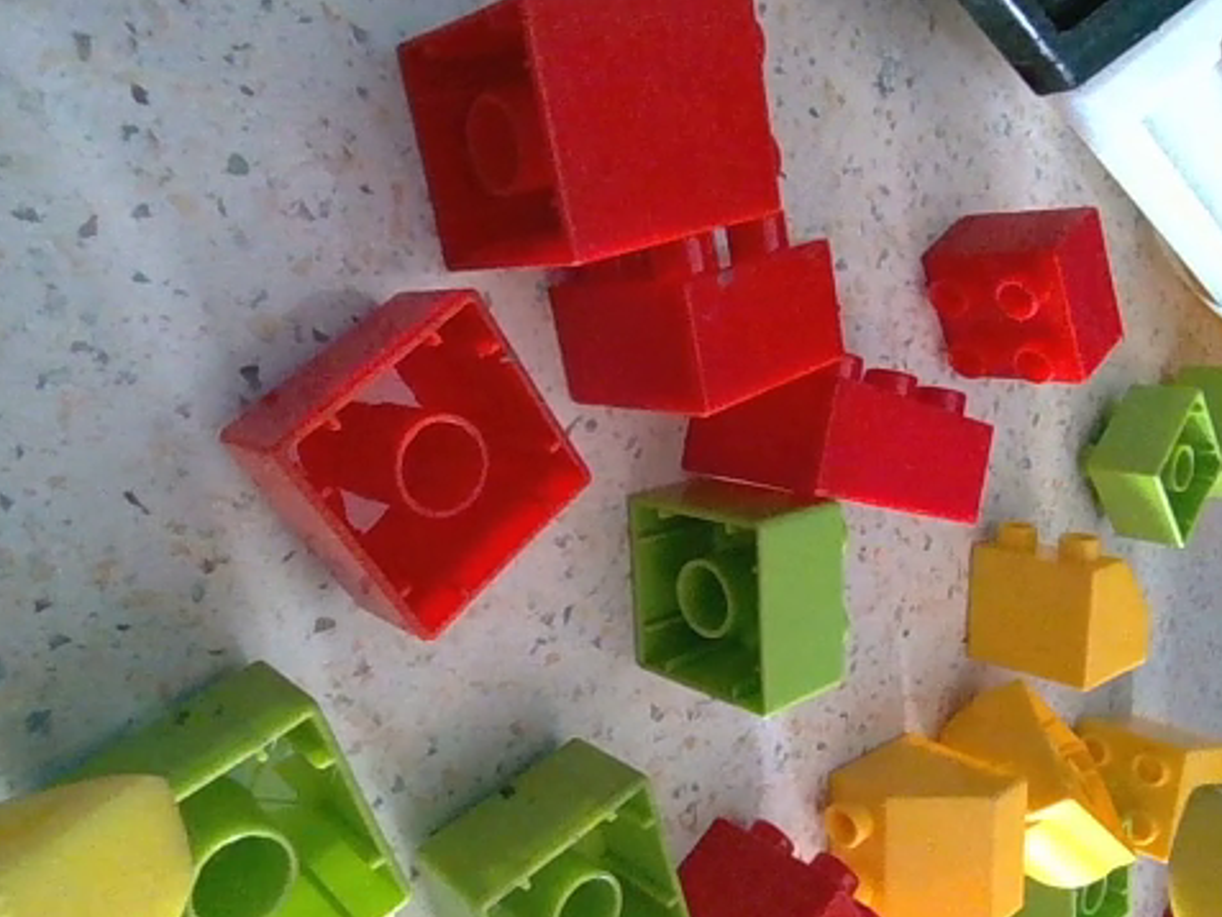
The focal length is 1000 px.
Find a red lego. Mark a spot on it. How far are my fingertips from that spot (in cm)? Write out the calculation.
Where the fingertips would meet: at (674, 831), depth ≈ 9.3 cm
Red lego: at (413, 454), depth ≈ 12.6 cm
Ahead = object depth − fingertip depth = 12.6 − 9.3 = 3.3 cm
Right of the fingertips ≈ -3.2 cm
Down from the fingertips ≈ -3.6 cm
Straight-line distance = √(ahead² + right² + down²) = √(3.3² + (-3.2)² + (-3.6)²) = 5.8 cm
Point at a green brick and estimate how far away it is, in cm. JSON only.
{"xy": [554, 895], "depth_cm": 14.4}
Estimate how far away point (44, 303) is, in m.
0.112
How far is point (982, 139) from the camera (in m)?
0.228
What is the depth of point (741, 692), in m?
0.160
